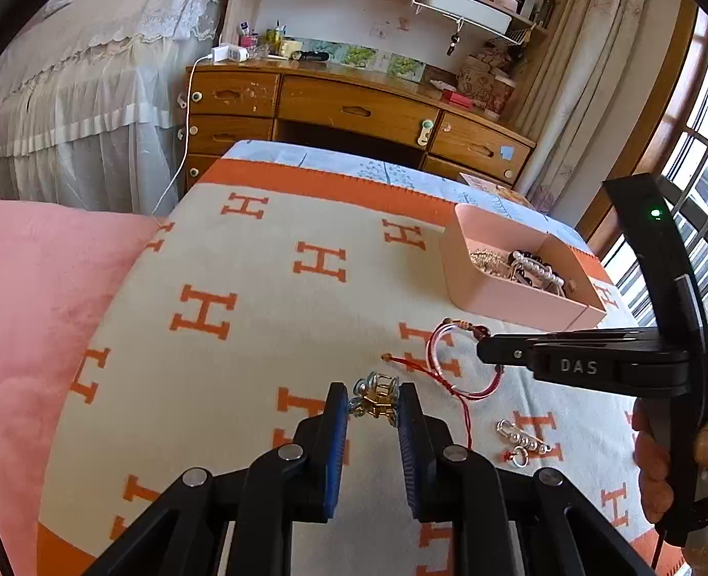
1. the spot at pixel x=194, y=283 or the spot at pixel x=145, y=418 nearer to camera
The spot at pixel x=145, y=418.
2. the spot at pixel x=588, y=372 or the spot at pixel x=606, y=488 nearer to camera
The spot at pixel x=588, y=372.
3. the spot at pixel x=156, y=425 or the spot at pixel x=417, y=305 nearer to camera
The spot at pixel x=156, y=425.
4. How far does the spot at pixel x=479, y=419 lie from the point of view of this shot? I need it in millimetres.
198 millimetres.
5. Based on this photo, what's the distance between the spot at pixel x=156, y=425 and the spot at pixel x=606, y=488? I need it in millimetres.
351 millimetres.
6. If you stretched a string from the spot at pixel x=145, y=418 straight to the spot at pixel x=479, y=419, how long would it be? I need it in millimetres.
225 millimetres.
